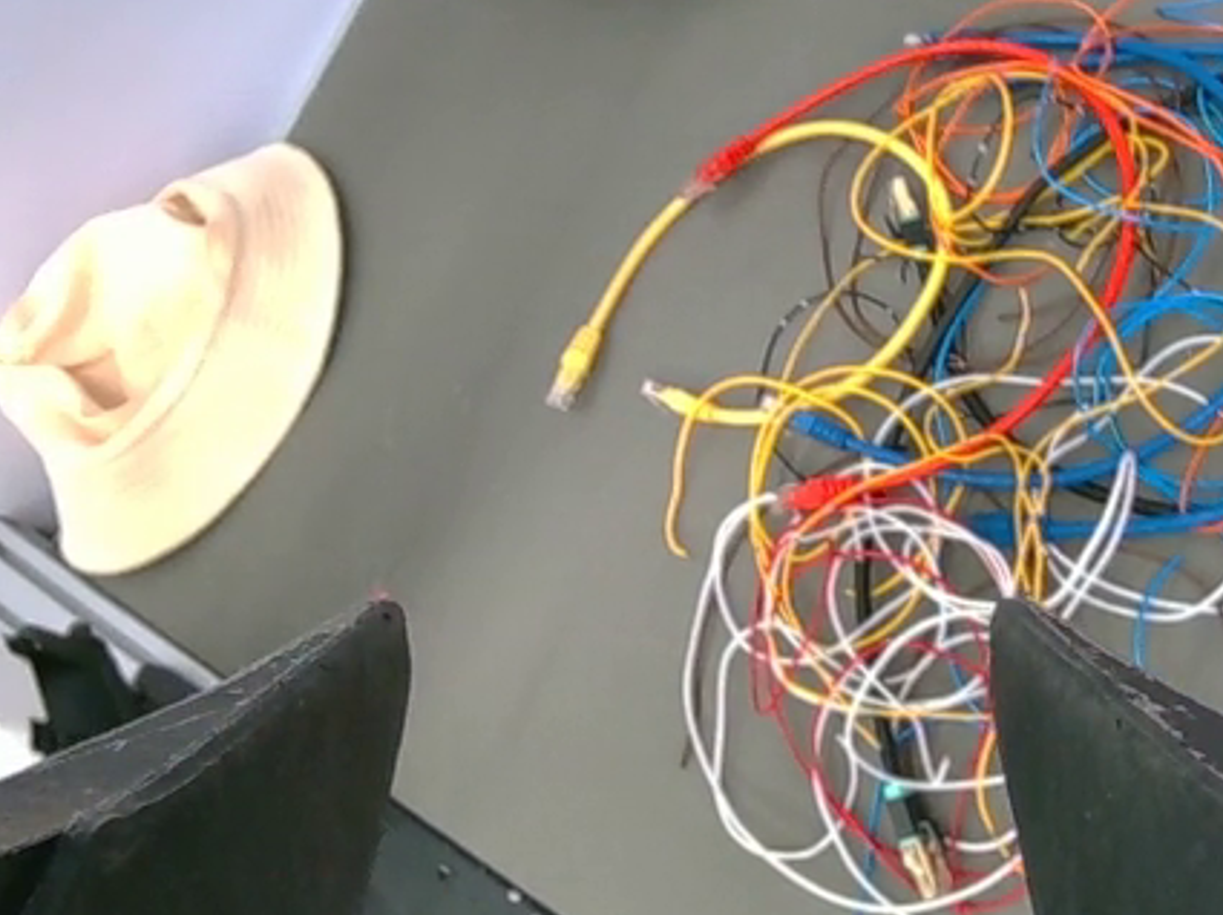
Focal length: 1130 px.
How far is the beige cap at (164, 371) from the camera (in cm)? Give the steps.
Physical span ≈ 19.9 cm
Endpoints: (23, 432), (338, 297)
Span in the image = √((338 − 23)² + (432 − 297)²) = 343 px
Depth = focal length × physical span / span in the image = 1130 × 19.9 / 343 = 65.6 cm
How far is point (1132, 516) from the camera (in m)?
0.42
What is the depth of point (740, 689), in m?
0.48
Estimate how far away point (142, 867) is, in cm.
7.9
